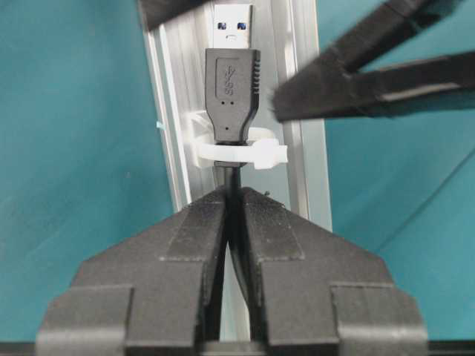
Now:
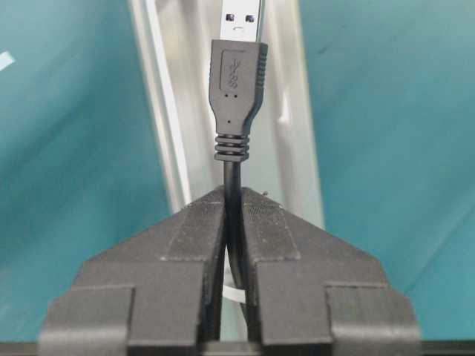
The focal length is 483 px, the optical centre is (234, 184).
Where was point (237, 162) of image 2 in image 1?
moved
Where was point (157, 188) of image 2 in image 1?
[139, 67]
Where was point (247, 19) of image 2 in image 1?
moved
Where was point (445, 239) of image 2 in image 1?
[463, 160]
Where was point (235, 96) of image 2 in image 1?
moved
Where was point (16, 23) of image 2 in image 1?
out of view
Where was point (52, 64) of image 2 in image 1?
out of view
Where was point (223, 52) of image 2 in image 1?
moved
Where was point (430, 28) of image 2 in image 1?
out of view
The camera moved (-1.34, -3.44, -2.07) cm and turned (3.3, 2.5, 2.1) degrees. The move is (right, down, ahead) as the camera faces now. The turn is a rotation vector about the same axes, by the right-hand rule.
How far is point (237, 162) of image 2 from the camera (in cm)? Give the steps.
Same point in image 1: it moved, so can't triangulate
Estimated depth: about 15.0 cm
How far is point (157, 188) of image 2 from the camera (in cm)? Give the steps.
Same point in image 1: (139, 67)
Lens distortion: small
With the camera's turn undone = (139, 67) rotated by (-3.3, -2.5, -2.1) degrees = (114, 99)
Disparity in y = 99 - 188 = -89 px
Pixels from centre = 99 - 184 = -85 px
Depth = (focal length * move down - pixels from centre * move ahead) / disparity = (483 * (-3.44) - (-85) * (-2.07)) / (-89) = (-1661.52 - 175.95) / (-89) = -1837.47 / (-89) = 20.6 cm
